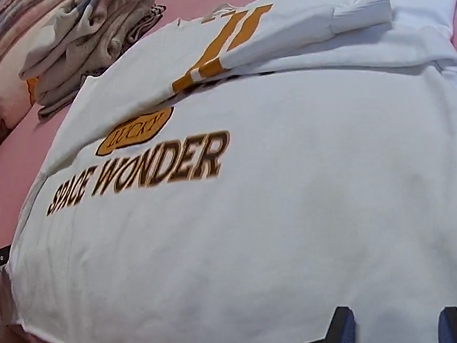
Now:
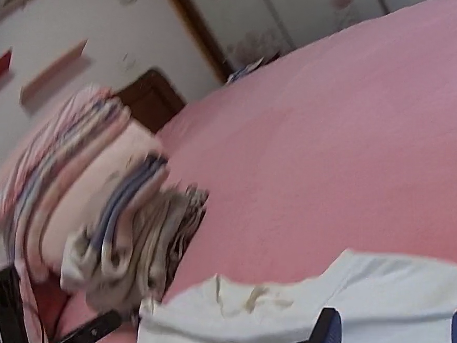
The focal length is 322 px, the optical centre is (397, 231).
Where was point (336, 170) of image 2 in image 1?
out of view
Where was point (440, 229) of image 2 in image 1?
out of view
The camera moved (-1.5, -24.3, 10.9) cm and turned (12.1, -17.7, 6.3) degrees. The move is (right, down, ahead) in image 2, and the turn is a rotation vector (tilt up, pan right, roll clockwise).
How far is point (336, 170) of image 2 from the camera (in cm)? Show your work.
Match in image 1: out of view, so can't triangulate
Depth ≈ 38.7 cm
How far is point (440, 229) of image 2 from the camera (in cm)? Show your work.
Match in image 1: out of view, so can't triangulate
Depth ≈ 26.2 cm
